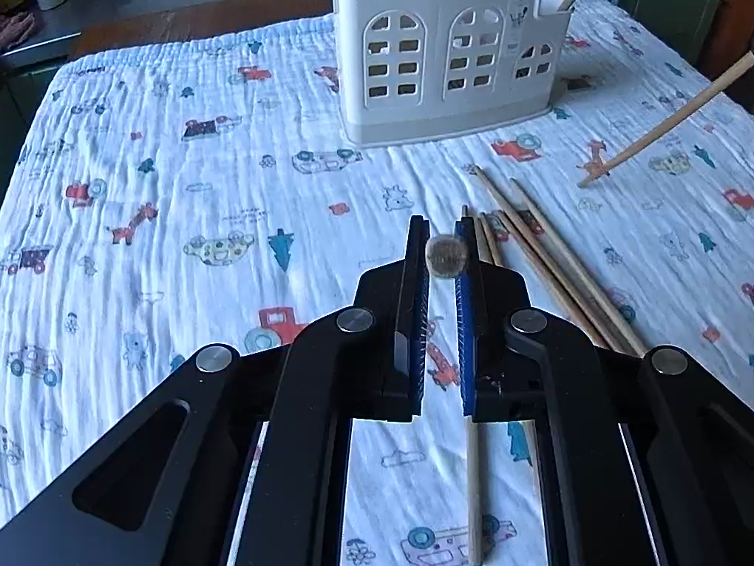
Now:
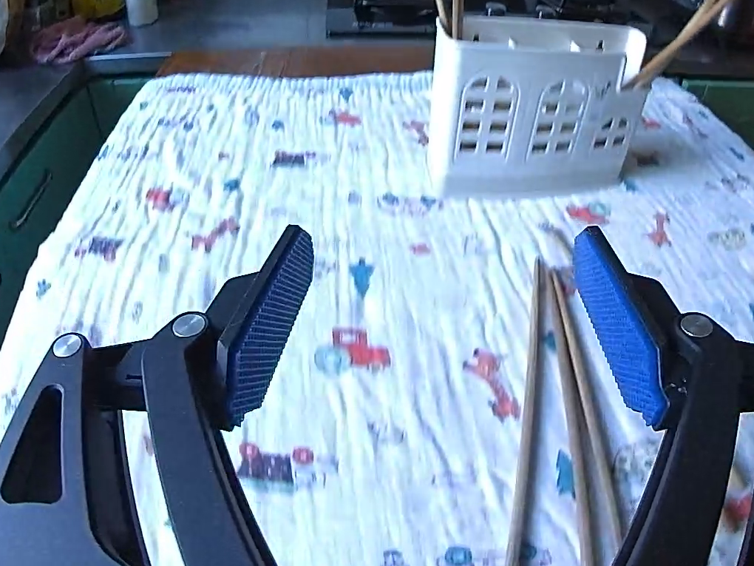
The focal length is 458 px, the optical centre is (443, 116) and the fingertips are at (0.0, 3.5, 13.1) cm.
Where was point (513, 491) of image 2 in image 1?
[466, 464]
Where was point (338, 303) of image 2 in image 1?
[261, 281]
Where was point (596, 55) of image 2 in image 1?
out of view
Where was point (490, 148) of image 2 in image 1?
[402, 90]
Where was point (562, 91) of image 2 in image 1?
[473, 21]
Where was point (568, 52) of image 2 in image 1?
out of view
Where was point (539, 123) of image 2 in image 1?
[452, 58]
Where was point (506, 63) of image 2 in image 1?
out of view
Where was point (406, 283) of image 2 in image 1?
[328, 248]
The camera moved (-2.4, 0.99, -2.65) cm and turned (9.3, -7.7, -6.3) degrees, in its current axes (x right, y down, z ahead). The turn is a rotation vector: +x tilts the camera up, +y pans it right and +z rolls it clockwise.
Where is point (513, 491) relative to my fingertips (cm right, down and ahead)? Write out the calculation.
Same point in image 1: (466, 464)
Lens distortion: too large to triangulate
Depth by eye ≈ 17.8 cm
Right of the camera ≈ 3.7 cm
Down from the camera ≈ 19.8 cm
Offset = (right, down, depth) - fingertips = (3.7, 19.8, 17.8) - (0.0, 3.5, 13.1) = (3.7, 16.3, 4.7) cm
Between the fingers? no
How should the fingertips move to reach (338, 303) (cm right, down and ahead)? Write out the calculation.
Same point in image 1: (261, 281)
Lens distortion: too large to triangulate
Depth by eye ≈ 28.1 cm
Right of the camera ≈ -7.0 cm
Down from the camera ≈ 12.5 cm
Offset = (right, down, depth) - fingertips = (-7.0, 12.5, 28.1) - (0.0, 3.5, 13.1) = (-7.0, 9.0, 15.0) cm
Between the fingers? no
